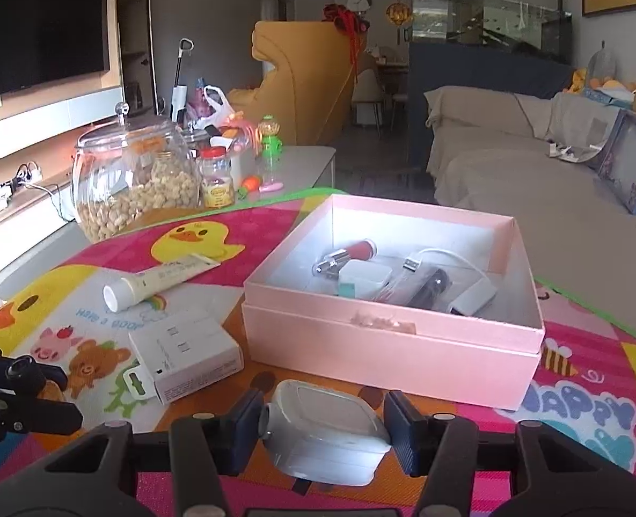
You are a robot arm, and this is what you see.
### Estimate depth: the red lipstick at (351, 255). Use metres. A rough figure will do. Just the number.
0.4

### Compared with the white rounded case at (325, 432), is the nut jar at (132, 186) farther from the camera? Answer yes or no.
yes

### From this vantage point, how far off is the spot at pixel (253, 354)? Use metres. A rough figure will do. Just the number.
0.3

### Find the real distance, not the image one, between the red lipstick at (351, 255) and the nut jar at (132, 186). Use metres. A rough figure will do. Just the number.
0.5

